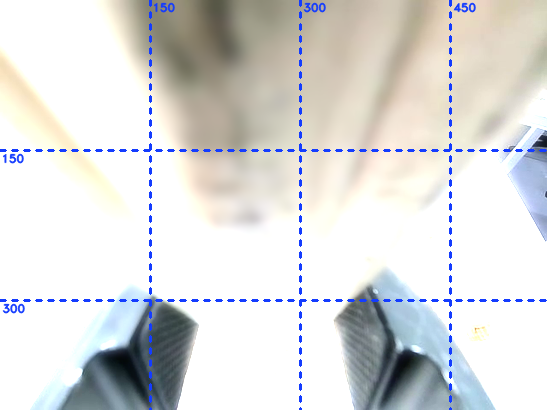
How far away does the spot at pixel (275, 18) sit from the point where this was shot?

2.4 centimetres

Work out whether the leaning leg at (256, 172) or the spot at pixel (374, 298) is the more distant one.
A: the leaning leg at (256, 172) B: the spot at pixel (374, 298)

B: the spot at pixel (374, 298)

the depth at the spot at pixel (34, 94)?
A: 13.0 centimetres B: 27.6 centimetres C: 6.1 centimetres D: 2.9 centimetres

D: 2.9 centimetres

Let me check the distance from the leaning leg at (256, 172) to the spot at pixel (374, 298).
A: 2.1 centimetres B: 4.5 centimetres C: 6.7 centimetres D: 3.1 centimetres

B: 4.5 centimetres

